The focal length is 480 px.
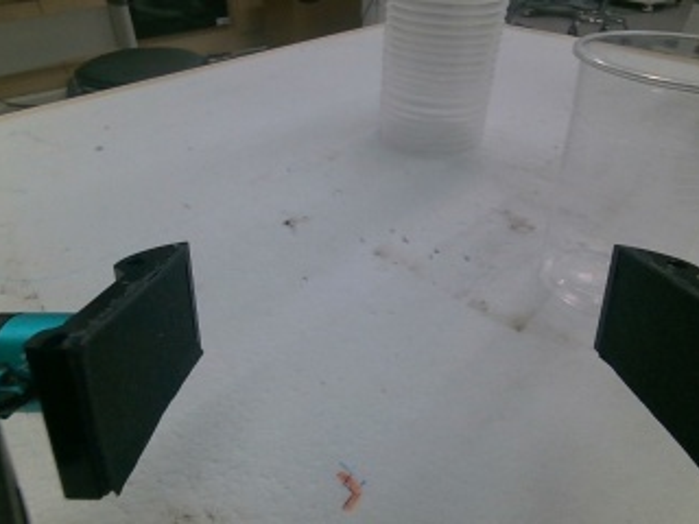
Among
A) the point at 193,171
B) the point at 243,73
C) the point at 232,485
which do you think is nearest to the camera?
the point at 232,485

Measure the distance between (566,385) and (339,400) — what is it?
0.260 feet

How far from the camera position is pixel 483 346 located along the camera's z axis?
7.04 inches

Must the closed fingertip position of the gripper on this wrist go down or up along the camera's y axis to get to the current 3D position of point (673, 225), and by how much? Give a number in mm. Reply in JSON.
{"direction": "up", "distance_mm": 20}

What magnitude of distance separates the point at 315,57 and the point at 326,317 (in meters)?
0.378

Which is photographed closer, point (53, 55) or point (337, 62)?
point (337, 62)

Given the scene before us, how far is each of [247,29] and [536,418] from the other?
2832 millimetres

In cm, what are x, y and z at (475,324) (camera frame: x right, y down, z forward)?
(5.0, 2.5, 18.8)

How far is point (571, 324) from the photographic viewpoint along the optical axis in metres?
0.188

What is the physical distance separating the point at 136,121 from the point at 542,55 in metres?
0.421

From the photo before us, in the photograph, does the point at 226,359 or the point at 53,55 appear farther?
the point at 53,55

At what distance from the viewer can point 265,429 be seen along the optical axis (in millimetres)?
150

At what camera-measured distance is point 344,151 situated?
310 mm

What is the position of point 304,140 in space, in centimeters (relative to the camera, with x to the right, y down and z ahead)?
(-3.0, -8.3, 32.3)

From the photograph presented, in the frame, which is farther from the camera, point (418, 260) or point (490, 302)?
point (418, 260)

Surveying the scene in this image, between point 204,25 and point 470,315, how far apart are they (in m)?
2.665

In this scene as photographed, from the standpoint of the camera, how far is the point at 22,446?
0.140 metres

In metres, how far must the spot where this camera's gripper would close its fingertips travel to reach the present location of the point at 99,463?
0.069

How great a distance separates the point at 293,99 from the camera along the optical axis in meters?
0.387

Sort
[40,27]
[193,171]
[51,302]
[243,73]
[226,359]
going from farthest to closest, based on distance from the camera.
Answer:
[40,27] > [243,73] > [193,171] > [51,302] > [226,359]

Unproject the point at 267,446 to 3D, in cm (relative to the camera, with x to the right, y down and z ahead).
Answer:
(-2.5, 5.7, 14.5)

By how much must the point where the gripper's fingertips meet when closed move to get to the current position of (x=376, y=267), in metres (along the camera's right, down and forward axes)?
(0.002, -0.005, 0.101)

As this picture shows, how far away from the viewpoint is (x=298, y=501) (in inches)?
5.21

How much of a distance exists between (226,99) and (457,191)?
0.714 ft

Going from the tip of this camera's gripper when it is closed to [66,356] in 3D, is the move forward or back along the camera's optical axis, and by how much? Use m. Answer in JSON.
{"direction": "back", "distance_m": 0.051}

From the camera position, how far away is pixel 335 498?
0.133 m

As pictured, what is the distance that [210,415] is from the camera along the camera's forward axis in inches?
6.05
